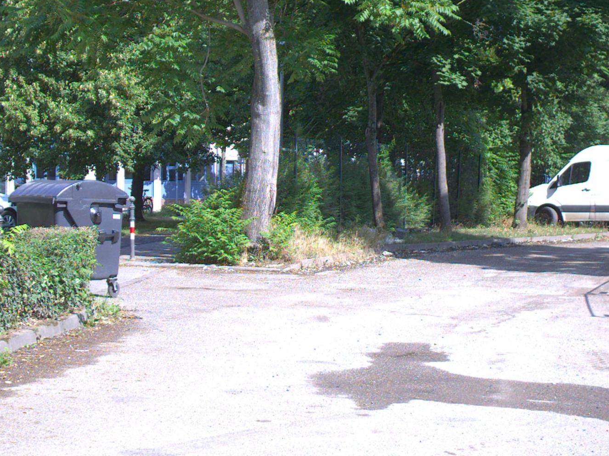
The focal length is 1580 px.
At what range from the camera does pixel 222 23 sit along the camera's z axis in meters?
25.6

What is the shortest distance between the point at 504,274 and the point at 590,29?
387 inches

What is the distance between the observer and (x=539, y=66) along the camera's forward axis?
38.4 m

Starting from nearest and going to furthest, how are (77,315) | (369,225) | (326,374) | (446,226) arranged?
(326,374), (77,315), (369,225), (446,226)

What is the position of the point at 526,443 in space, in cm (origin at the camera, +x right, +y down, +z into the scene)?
(144, 139, 1031)

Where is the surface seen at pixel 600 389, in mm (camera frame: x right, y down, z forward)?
(2452, 1331, 13176)

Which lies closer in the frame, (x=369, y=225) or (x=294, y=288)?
(x=294, y=288)

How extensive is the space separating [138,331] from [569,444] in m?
7.19

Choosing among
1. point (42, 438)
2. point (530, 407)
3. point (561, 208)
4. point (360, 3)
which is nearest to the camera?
point (42, 438)

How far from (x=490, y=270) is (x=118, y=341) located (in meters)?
14.0

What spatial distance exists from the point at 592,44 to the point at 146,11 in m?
12.5

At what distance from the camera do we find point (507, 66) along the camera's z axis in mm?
37776

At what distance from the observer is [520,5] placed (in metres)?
33.9

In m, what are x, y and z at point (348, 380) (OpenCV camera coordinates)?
(0.36, 1.26, 13.18)

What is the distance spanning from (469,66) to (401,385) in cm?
2189

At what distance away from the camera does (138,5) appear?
85.9 ft

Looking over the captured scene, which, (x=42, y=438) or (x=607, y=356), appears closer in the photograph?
(x=42, y=438)

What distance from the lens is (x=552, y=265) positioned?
99.0 ft

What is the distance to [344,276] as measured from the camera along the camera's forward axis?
2578 centimetres

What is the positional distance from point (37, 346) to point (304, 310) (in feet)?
22.6

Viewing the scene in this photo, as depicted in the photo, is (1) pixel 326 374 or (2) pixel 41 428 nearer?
(2) pixel 41 428

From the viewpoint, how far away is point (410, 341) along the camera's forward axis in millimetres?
16601

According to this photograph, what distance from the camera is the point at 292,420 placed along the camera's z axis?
10861 mm
